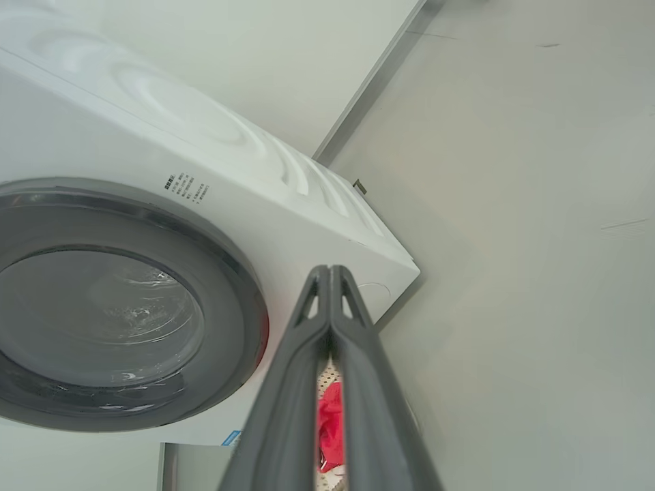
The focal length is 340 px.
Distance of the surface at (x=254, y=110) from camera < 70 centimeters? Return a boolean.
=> false
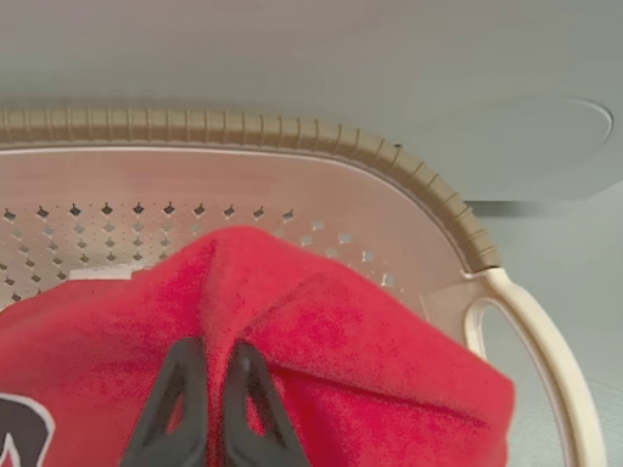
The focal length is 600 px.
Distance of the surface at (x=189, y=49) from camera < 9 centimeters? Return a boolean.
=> false
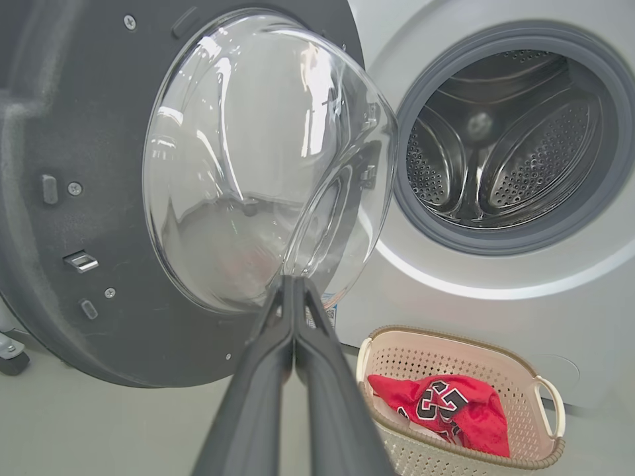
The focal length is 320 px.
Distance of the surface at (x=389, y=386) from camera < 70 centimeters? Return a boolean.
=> true
